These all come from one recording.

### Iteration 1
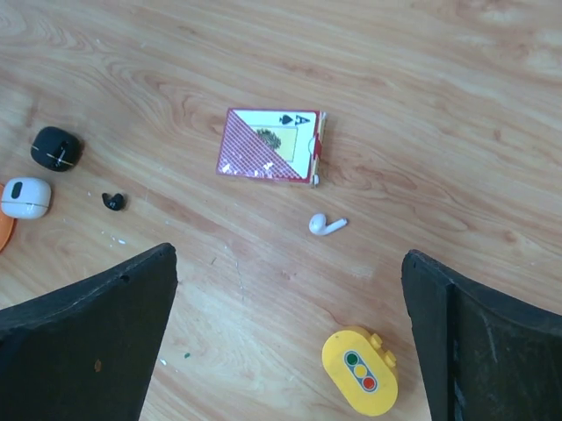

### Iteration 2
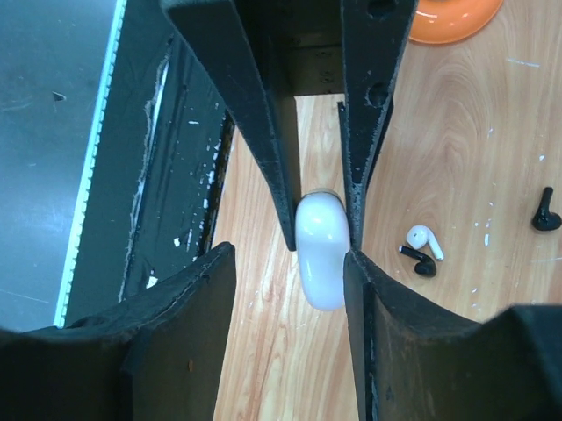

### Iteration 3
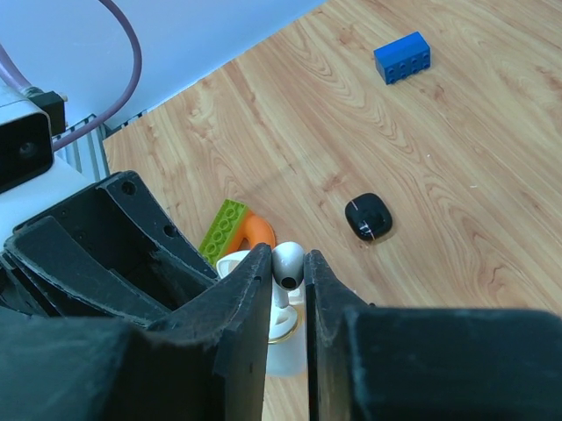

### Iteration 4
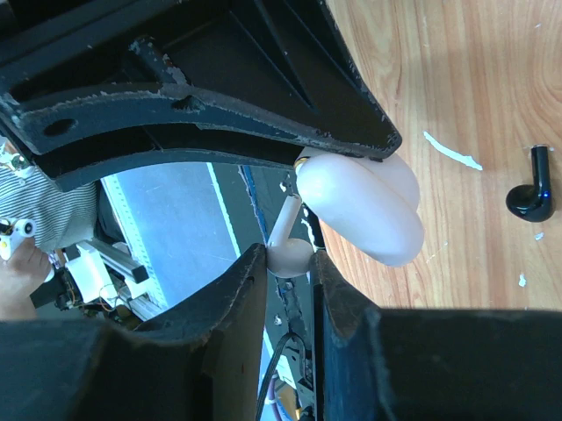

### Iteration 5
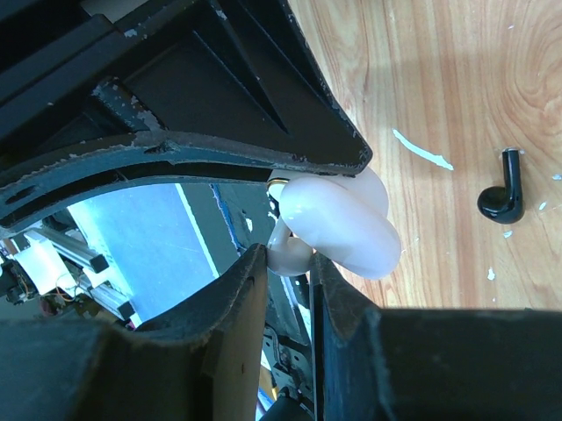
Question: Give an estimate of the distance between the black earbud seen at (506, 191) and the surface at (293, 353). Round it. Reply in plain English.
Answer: A string stretched from the black earbud seen at (506, 191) to the surface at (293, 353) would measure 27 cm.

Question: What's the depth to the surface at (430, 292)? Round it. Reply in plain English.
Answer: The surface at (430, 292) has a depth from the camera of 21 cm.

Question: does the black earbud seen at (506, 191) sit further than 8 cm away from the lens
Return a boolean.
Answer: True

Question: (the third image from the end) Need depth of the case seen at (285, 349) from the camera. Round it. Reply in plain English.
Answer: Relative to the camera, the case seen at (285, 349) sits at a depth of 16 cm.

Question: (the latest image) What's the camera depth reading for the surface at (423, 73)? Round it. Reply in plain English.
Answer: Seen from the camera, the surface at (423, 73) lies at a depth of 16 cm.

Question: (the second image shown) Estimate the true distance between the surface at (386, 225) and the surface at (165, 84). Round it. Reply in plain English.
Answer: The distance separating the surface at (386, 225) and the surface at (165, 84) is roughly 23 cm.

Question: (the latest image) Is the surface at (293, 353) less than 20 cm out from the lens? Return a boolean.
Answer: False

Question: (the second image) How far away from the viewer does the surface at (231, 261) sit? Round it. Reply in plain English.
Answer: The picture puts the surface at (231, 261) at a depth of 14 cm.

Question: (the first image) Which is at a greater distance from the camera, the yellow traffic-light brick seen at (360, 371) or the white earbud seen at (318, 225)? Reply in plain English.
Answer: Between the yellow traffic-light brick seen at (360, 371) and the white earbud seen at (318, 225), the greater distance from the camera belongs to the white earbud.

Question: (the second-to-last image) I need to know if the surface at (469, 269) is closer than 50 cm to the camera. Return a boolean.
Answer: True

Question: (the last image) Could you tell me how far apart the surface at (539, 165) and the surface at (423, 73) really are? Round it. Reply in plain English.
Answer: The estimated distance from the surface at (423, 73) to the surface at (539, 165) is 6 cm.

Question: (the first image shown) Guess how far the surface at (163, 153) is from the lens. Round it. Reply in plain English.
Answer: Judging by eye, the surface at (163, 153) is 39 cm from the camera.

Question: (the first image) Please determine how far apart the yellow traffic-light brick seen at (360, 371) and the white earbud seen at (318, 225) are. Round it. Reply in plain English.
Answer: Measured point to point, the yellow traffic-light brick seen at (360, 371) and the white earbud seen at (318, 225) are 12 cm apart.

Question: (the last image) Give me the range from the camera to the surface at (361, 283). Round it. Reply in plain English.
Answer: The surface at (361, 283) lies at roughly 25 cm from the camera.

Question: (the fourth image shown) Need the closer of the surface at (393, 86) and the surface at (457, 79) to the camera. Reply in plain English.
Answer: Measured from the camera, the closer of the surface at (393, 86) and the surface at (457, 79) is the surface at (457, 79).

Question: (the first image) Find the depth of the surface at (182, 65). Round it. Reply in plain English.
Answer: The distance from the camera to the surface at (182, 65) comes out to 41 cm.

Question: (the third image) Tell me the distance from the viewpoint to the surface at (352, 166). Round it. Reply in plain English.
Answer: Relative to the camera, the surface at (352, 166) sits at a depth of 47 cm.

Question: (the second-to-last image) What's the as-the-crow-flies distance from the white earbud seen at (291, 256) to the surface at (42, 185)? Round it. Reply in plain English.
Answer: The Euclidean distance from the white earbud seen at (291, 256) to the surface at (42, 185) measures 99 cm.

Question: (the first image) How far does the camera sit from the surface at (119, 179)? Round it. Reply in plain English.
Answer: The estimated depth of the surface at (119, 179) from the camera is 40 cm.

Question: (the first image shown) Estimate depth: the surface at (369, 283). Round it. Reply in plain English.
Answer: The z-distance from the camera to the surface at (369, 283) is 31 cm.

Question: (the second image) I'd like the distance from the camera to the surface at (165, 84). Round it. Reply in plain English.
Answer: The surface at (165, 84) appears at a camera distance of 34 cm.

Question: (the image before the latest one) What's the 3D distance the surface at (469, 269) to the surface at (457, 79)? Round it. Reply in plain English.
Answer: The distance separating the surface at (469, 269) and the surface at (457, 79) is roughly 10 cm.

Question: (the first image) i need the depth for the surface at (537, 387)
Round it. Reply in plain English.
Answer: The range from the camera to the surface at (537, 387) is 6 cm.

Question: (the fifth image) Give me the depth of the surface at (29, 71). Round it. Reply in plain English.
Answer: In camera coordinates, the surface at (29, 71) has a depth of 8 cm.

